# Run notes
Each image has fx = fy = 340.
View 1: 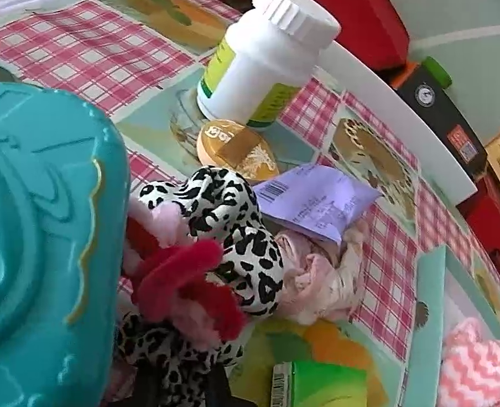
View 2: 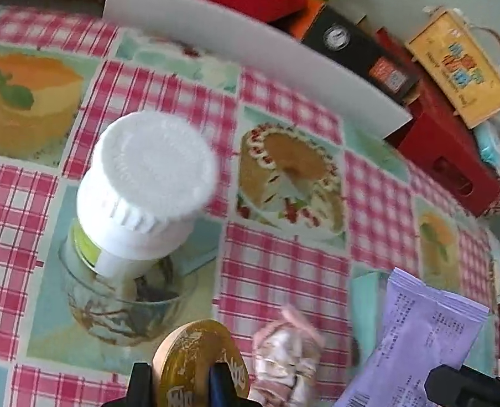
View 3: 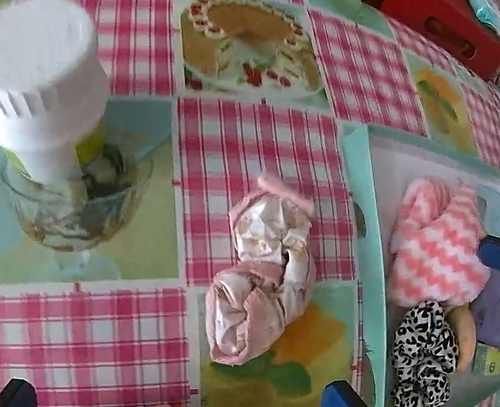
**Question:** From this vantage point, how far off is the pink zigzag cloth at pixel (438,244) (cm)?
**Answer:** 22.2

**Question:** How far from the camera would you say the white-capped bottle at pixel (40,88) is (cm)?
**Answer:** 9.1

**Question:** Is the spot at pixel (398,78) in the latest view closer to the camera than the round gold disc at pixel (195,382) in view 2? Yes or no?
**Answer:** No

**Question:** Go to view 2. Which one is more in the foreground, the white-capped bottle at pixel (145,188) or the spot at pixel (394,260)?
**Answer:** white-capped bottle at pixel (145,188)

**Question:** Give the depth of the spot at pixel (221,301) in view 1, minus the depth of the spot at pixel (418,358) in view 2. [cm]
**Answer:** -4.8

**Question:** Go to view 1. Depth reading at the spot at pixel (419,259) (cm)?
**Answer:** 27.3

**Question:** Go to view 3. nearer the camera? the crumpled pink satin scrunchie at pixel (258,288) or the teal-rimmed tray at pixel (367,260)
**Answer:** crumpled pink satin scrunchie

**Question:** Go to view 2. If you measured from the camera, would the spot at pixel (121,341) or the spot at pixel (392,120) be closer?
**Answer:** spot at pixel (121,341)

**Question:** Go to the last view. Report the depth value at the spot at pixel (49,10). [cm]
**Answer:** 9.6

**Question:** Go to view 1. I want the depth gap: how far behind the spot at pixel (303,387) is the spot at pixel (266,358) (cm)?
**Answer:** 2.2

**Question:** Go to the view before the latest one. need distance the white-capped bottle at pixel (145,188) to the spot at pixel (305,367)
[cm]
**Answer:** 16.2

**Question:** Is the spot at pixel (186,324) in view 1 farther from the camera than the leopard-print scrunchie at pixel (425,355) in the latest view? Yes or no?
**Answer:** No

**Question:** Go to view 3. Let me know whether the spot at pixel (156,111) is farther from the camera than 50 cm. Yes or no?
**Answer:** No

